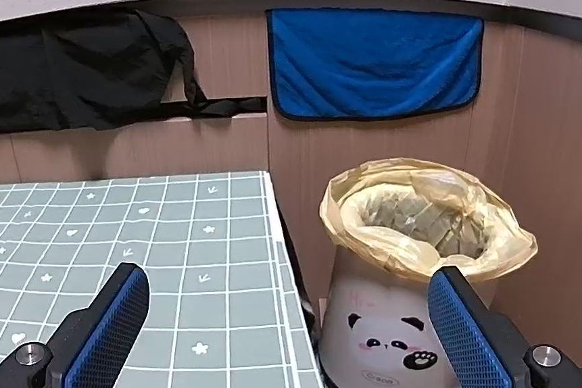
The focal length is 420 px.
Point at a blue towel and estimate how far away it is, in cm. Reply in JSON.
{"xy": [374, 62], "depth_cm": 62.6}
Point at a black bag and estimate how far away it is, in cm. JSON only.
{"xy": [36, 76], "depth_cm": 54.9}
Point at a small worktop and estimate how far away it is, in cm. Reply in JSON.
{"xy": [13, 279], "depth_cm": 40.3}
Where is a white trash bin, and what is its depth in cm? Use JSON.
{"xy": [388, 347], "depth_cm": 47.1}
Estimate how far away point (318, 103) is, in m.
0.637
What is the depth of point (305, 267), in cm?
76.3
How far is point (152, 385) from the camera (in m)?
0.298
